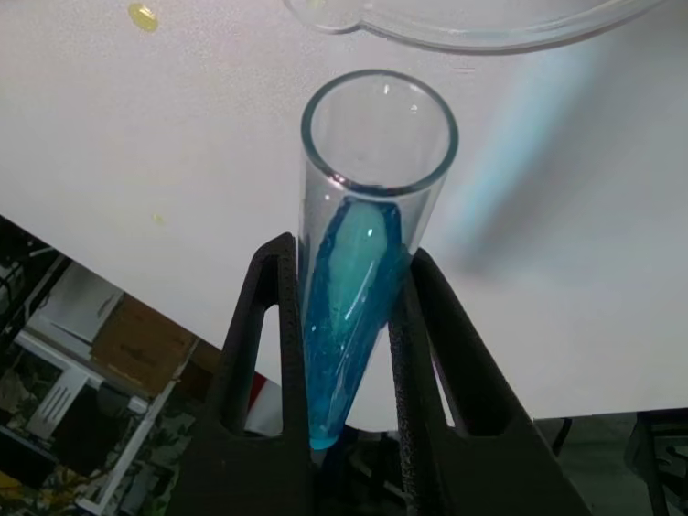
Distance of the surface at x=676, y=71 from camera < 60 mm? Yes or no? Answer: No.
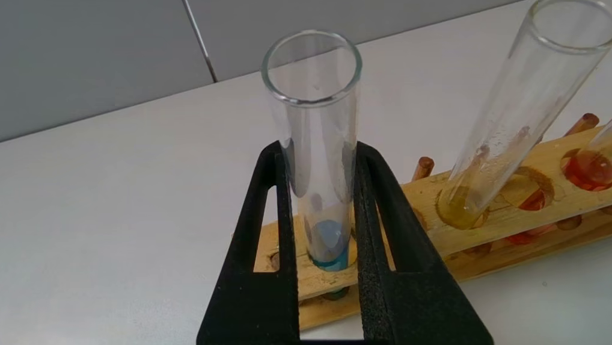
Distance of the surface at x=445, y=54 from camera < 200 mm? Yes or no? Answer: No.
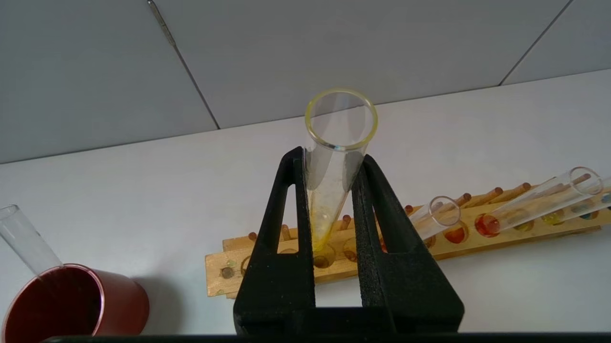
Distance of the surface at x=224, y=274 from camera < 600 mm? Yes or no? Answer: Yes.
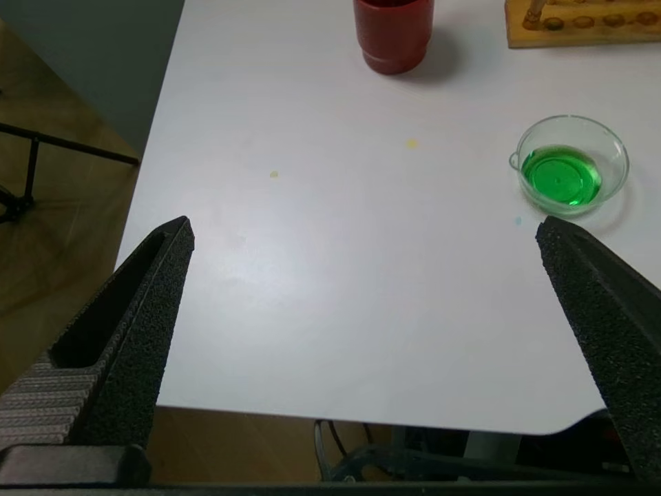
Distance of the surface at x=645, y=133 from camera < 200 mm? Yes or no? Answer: No.
